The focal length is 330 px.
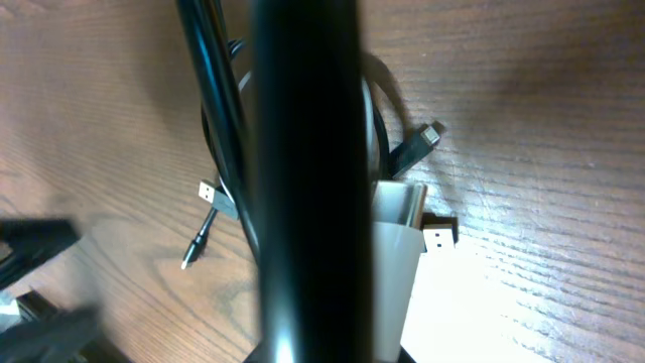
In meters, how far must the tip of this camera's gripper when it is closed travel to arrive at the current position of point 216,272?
0.173

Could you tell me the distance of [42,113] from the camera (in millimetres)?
341

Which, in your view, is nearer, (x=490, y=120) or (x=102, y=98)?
(x=490, y=120)

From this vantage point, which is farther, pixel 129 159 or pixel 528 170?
pixel 129 159

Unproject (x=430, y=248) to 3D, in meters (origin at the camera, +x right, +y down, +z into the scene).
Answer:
(0.052, 0.032, 0.154)

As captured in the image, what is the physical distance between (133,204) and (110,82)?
0.339 feet

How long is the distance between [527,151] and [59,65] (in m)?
0.378

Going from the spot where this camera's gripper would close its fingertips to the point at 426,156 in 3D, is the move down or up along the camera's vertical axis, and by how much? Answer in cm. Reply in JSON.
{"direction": "up", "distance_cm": 4.5}

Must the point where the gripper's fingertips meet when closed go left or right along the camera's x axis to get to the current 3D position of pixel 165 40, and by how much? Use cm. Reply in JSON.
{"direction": "left", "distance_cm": 10.3}

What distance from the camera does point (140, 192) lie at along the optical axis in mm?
275

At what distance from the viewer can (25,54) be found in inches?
13.07

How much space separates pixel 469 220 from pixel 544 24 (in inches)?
3.10

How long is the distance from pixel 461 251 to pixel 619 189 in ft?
0.199

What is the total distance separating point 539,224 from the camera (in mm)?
128

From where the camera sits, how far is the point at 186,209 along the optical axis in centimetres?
24.7

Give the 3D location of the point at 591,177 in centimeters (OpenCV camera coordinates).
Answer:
(9.8, -0.1, 11.7)

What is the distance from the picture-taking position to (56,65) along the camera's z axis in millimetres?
302

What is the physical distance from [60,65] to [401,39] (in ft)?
1.050

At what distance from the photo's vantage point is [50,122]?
33.6cm

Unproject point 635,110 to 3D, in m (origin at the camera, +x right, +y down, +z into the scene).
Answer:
(0.104, -0.023, 0.107)

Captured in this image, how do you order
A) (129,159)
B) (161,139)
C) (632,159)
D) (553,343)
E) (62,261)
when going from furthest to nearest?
1. (62,261)
2. (129,159)
3. (161,139)
4. (553,343)
5. (632,159)

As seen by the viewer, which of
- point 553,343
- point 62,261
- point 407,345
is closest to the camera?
point 553,343

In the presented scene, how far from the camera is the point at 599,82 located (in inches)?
4.33

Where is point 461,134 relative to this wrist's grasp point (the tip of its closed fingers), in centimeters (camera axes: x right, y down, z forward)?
(5.9, -5.4, 4.1)

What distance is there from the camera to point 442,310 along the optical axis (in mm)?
157

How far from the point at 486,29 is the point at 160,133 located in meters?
0.219

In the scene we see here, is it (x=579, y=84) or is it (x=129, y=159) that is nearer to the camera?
(x=579, y=84)
